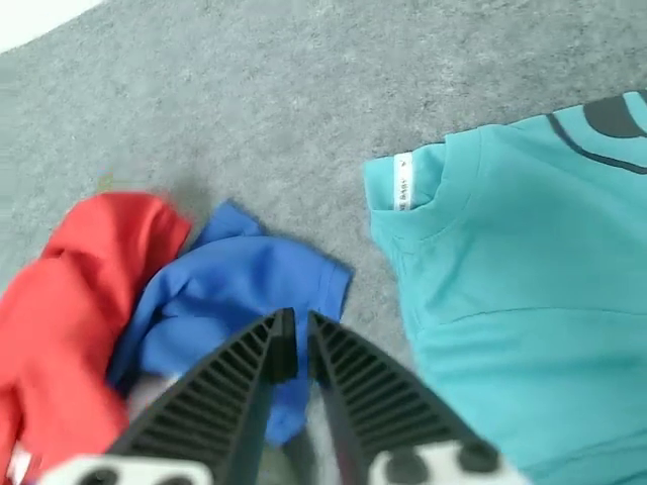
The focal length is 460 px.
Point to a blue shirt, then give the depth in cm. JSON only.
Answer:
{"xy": [239, 287], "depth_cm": 28.6}

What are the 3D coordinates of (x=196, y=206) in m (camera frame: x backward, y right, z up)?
(-0.345, -0.095, 0.028)

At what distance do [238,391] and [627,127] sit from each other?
272 millimetres

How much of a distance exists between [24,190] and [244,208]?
224 mm

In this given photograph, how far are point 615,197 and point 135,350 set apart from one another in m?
0.283

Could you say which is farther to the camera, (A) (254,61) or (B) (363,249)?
(A) (254,61)

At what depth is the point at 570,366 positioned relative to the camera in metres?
0.246

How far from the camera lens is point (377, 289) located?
0.288 m

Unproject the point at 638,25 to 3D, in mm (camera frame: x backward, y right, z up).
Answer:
(-272, 190, 131)

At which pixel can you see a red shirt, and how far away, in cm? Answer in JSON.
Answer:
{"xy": [82, 279], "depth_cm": 26.5}

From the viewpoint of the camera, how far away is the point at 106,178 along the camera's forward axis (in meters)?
0.380

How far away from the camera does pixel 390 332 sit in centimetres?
28.0

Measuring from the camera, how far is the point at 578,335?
0.248 m

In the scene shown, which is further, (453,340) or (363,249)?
(363,249)

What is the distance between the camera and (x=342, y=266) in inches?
11.43

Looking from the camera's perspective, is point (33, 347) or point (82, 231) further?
point (82, 231)

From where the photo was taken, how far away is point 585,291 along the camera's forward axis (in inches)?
9.89

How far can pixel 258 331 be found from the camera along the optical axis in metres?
0.122

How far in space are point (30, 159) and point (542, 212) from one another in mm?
423
